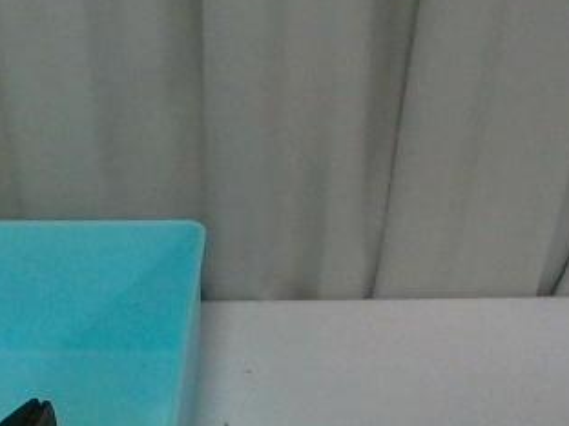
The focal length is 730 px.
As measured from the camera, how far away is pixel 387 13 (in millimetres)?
445

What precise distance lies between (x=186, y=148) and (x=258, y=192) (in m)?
0.056

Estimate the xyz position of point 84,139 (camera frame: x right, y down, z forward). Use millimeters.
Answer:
(-127, -47, 465)

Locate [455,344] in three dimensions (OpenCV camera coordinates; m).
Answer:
(0.121, 0.094, 0.516)

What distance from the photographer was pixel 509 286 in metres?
0.563

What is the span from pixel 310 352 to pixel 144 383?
0.116 m

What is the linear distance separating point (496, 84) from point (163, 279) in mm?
242

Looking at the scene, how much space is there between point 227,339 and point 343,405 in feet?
0.327

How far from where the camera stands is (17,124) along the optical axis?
456mm

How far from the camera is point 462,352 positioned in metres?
0.507

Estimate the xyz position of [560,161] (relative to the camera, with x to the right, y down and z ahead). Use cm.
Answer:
(18.6, -3.5, 49.5)

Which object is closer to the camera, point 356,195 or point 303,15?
point 303,15

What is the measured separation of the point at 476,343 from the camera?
516 millimetres

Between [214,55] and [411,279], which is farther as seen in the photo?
[411,279]

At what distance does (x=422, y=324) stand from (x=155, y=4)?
28.9cm

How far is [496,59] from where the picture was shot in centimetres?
44.7

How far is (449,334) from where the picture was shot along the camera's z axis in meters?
0.526

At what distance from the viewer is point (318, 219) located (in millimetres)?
514

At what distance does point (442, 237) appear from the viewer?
0.527 meters

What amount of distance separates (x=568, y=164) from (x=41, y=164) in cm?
35.1

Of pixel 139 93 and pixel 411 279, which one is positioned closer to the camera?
pixel 139 93
